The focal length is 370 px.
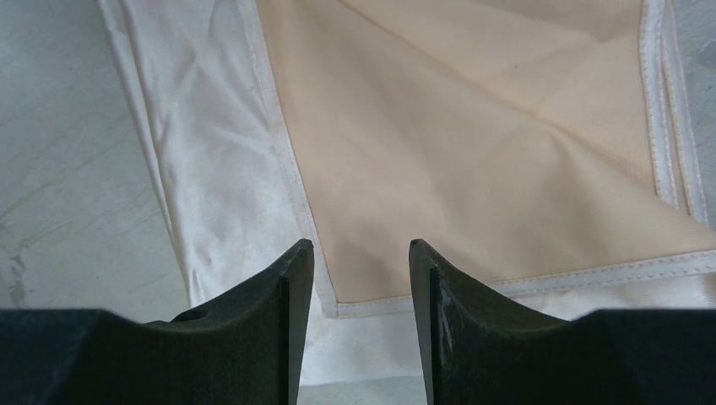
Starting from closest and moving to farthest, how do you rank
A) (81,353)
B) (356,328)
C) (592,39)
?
(81,353) → (592,39) → (356,328)

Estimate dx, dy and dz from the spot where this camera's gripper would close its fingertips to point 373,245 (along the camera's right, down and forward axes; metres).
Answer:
(0.006, 0.003, 0.034)

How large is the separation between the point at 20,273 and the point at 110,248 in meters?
0.07

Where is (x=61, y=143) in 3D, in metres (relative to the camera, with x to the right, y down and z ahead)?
(-0.173, -0.037, 0.206)

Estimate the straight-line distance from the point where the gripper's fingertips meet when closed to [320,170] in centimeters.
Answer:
5.2

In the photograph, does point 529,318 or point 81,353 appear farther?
point 529,318

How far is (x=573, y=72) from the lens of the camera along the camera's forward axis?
160mm

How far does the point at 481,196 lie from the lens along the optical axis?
17.3cm

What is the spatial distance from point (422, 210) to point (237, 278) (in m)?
0.11

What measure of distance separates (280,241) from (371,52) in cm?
10.4

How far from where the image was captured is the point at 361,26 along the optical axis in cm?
17.1

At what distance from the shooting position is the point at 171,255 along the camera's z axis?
0.673 ft

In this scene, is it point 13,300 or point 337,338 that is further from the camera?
point 13,300

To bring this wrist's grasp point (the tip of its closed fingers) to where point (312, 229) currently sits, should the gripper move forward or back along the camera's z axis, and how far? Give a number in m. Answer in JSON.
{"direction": "forward", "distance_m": 0.038}

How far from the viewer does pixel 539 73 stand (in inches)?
6.40

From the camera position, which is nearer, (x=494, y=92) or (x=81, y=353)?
(x=81, y=353)

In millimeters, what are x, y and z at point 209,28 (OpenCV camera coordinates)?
(-78, -91, 183)

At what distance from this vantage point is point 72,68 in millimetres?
198

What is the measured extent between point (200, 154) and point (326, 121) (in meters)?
0.07

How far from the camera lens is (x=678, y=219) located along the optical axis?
0.16 meters

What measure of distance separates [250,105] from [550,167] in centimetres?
14.7

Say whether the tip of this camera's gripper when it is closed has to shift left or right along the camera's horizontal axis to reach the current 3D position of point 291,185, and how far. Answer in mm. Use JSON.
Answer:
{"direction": "left", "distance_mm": 36}

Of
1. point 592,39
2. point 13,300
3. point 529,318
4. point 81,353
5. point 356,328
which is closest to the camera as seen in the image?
point 81,353

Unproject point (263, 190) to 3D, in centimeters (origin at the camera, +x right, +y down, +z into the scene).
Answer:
(-5.2, -1.0, 18.9)

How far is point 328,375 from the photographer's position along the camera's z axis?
20.0 cm

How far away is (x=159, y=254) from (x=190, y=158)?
0.06 m

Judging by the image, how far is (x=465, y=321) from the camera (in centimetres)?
7.0
